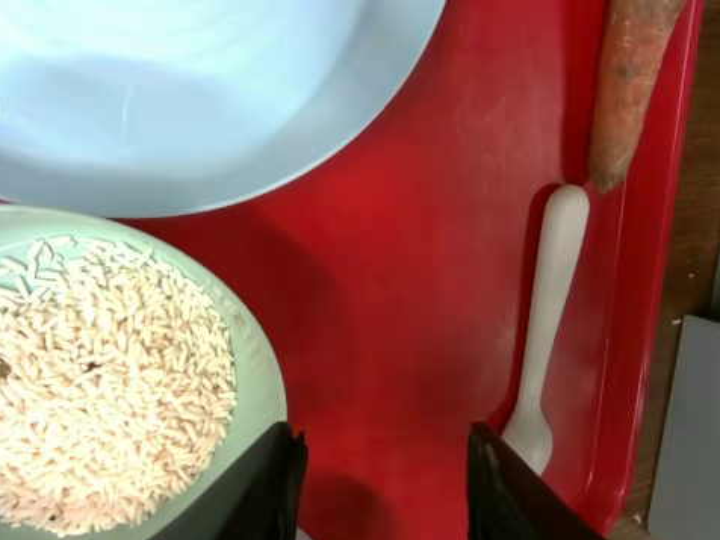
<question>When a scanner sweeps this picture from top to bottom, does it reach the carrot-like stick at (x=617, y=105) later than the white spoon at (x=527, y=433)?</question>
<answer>no</answer>
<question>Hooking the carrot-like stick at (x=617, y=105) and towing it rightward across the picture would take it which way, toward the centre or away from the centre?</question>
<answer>away from the centre</answer>
